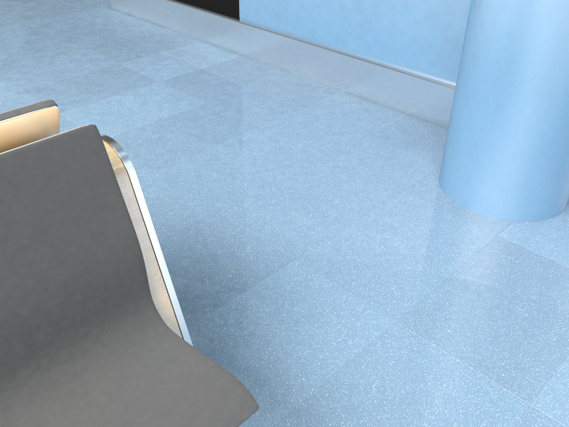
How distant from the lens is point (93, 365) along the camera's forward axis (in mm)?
1409

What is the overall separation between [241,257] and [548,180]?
52.5 inches

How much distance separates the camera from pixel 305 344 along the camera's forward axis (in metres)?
2.00

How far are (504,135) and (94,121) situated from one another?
7.42 feet

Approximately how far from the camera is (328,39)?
3801mm

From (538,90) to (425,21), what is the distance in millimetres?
1159

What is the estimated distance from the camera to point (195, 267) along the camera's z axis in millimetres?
2327

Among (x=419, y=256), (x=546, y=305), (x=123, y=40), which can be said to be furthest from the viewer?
(x=123, y=40)

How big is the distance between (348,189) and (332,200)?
133mm

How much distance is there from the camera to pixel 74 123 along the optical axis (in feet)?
11.2

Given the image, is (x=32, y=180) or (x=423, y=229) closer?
(x=32, y=180)

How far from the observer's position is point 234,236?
2.50 metres

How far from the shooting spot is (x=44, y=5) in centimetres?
554

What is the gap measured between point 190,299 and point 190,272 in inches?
6.2

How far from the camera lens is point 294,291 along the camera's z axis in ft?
7.29

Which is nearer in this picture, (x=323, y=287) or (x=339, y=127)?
(x=323, y=287)

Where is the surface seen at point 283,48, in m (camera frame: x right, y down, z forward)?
(0.00, -1.15, 4.08)

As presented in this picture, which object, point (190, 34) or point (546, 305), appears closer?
point (546, 305)

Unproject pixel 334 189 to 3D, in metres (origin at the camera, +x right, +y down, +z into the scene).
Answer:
(0.24, -0.11, 2.83)

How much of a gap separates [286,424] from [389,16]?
2500 millimetres

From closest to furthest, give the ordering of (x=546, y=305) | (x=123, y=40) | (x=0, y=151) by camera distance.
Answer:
(x=0, y=151)
(x=546, y=305)
(x=123, y=40)

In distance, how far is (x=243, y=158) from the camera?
3.08 metres

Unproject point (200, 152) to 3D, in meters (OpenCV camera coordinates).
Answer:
(-0.45, -0.33, 3.13)
